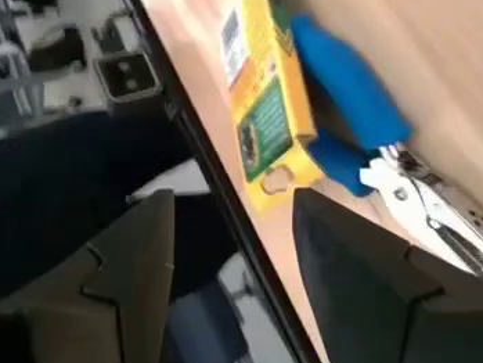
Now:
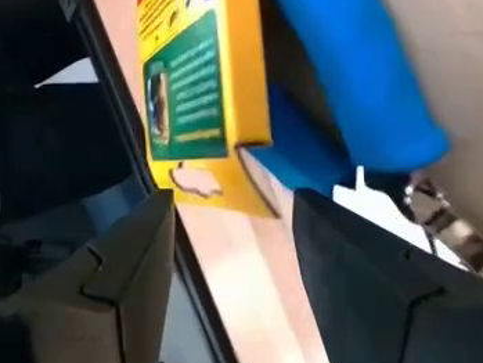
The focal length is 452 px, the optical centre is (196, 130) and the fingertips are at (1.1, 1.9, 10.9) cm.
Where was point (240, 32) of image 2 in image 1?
[292, 81]
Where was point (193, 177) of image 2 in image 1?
[276, 178]
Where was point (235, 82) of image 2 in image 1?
[292, 105]
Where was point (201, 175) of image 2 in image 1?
[280, 172]
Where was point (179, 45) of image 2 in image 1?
[258, 102]
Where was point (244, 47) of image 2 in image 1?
[295, 88]
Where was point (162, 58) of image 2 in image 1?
[249, 114]
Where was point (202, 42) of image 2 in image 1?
[271, 94]
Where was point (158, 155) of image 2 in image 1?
[251, 175]
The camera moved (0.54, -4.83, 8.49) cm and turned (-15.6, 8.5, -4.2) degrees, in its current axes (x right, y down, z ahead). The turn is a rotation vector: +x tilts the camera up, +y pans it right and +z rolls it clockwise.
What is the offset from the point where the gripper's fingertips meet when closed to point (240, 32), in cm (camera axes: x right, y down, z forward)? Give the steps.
In image 1: (292, 81)
Lens distortion: small
With the camera's turn undone = (292, 81) rotated by (15.6, -8.5, 4.2) degrees = (235, -43)
Disparity in y = -43 - 32 = -75 px
Pixels from centre = -43 - 130 = -173 px
Depth = (focal length * move down - pixels from centre * move ahead) / disparity = (452 * (-4.83) - (-173) * 8.49) / (-75) = (-2183.16 - (-1468.77)) / (-75) = -714.39 / (-75) = 9.5 cm
Right of the camera = (x - centre x) * depth / focal length = (240 - 196) * 9.5 / 452 = 0.9 cm
Down from the camera = (y - centre y) * depth / focal length = (32 - 130) * 9.5 / 452 = -2.1 cm
From the fingertips = (right, down, depth) - fingertips = (0.9, -2.1, 9.5) - (1.1, 1.9, 10.9) = (-0.2, -4.0, -1.4) cm
Between the fingers? no
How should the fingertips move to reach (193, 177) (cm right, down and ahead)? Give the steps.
In image 1: (276, 178)
Lens distortion: small
With the camera's turn undone = (276, 178) rotated by (15.6, -8.5, 4.2) degrees = (209, 57)
Disparity in y = 57 - 177 = -120 px
Pixels from centre = 57 - 130 = -73 px
Depth = (focal length * move down - pixels from centre * move ahead) / disparity = (452 * (-4.83) - (-73) * 8.49) / (-120) = (-2183.16 - (-619.77)) / (-120) = -1563.39 / (-120) = 13.0 cm
Right of the camera = (x - centre x) * depth / focal length = (193 - 196) * 13.0 / 452 = -0.1 cm
Down from the camera = (y - centre y) * depth / focal length = (177 - 130) * 13.0 / 452 = 1.4 cm
From the fingertips = (right, down, depth) - fingertips = (-0.1, 1.4, 13.0) - (1.1, 1.9, 10.9) = (-1.2, -0.5, 2.1) cm
Between the fingers? no
